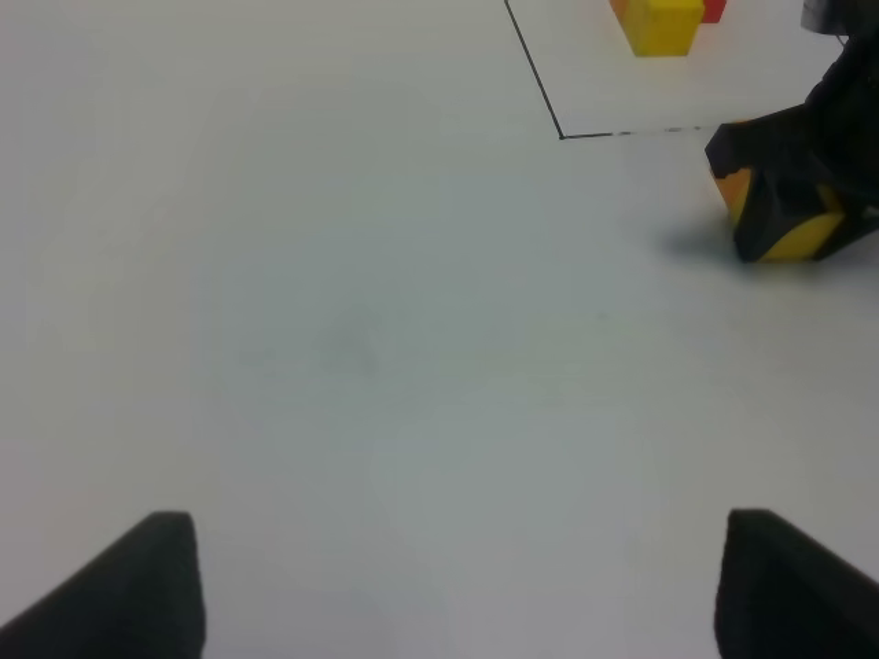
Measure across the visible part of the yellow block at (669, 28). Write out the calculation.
Real size ~ 5.2 cm
Edges: (624, 28), (697, 28)
Size in the image = 697 - 624 = 73 px
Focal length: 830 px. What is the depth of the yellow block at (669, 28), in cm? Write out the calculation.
Depth = focal length * real size / size in the image = 830 * 5.2 / 73 = 59.1 cm
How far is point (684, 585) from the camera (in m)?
0.362
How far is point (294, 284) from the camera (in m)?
0.446
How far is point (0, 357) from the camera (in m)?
0.402
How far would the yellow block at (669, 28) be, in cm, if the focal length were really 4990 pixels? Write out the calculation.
Depth = focal length * real size / size in the image = 4990 * 5.2 / 73 = 355.5 cm
